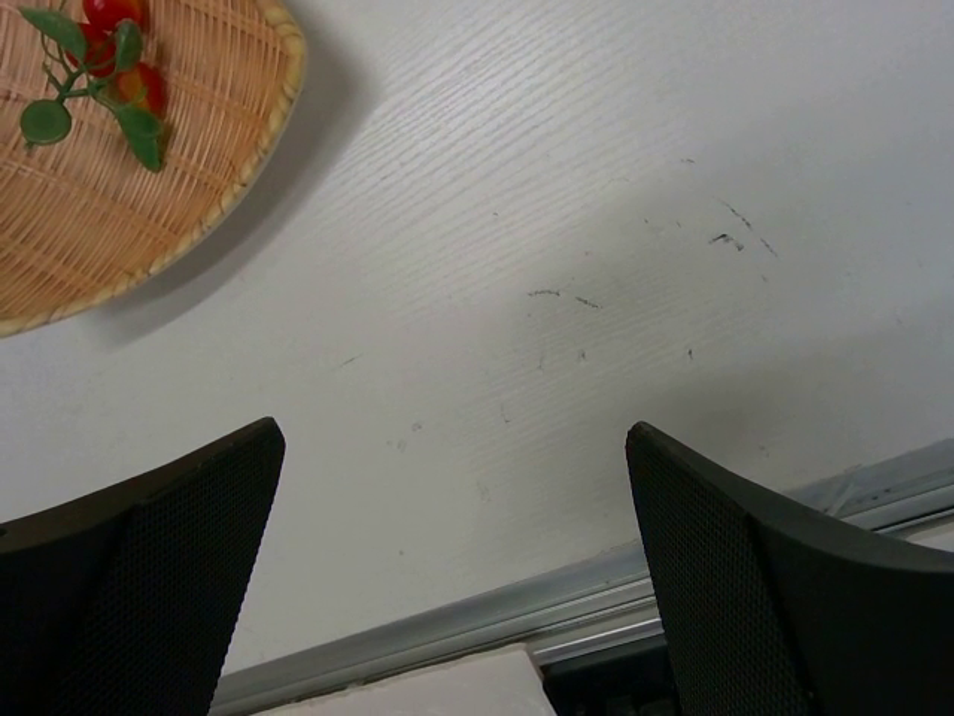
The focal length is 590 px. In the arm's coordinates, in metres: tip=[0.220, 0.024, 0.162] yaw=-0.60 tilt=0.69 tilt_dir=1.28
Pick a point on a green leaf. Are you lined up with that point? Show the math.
Green leaf: pixel (67, 41)
Spot straight below the gripper: (540, 332)
Error right in the picture ≈ -0.221 m
Error up in the picture ≈ 0.136 m
Picture right, in the arm's axes = (cos(yaw), sin(yaw)) = (cos(-0.60), sin(-0.60)) = (0.825, -0.565)
Picture up, in the arm's axes = (-sin(yaw), cos(yaw)) = (0.565, 0.825)
Move = error right × picture right + error up × picture up = -0.221 × (0.825, -0.565) + 0.136 × (0.565, 0.825) = (-0.105, 0.237) m
New position = tip + move = (0.220, 0.024) + (-0.105, 0.237) = (0.115, 0.261) m
Length of the move = √((-0.105)² + 0.237²) = 0.259 m
Lined up (within 0.02 m)? 0.259 ≥ 0.02, so no
